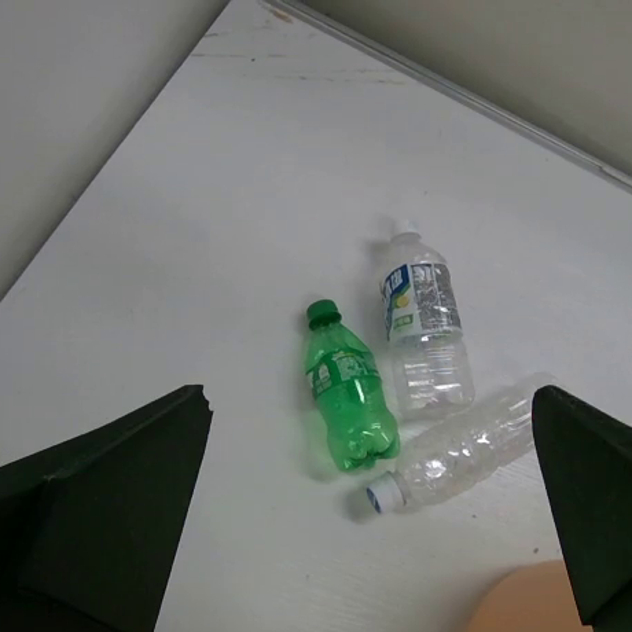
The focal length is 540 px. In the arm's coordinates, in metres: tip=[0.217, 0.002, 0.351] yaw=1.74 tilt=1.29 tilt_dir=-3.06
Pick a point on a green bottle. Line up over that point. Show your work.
Green bottle: at (341, 370)
Spot straight below the gripper: (267, 503)
Offset right in the picture ~ 0.050 m
Offset up in the picture ~ 0.106 m
Picture right, in the arm's axes = (cos(yaw), sin(yaw)) = (cos(1.74), sin(1.74)) = (-0.168, 0.986)
Picture up, in the arm's axes = (-sin(yaw), cos(yaw)) = (-0.986, -0.168)
Move = offset right * picture right + offset up * picture up = 0.050 * (-0.168, 0.986) + 0.106 * (-0.986, -0.168) = (-0.113, 0.031) m
Target = tip + move = (0.217, 0.002) + (-0.113, 0.031) = (0.104, 0.033) m
Length of the move = sqrt((-0.113)**2 + 0.031**2) = 0.117 m
Lined up before moving (within 0.02 m)? 0.117 >= 0.02, so no
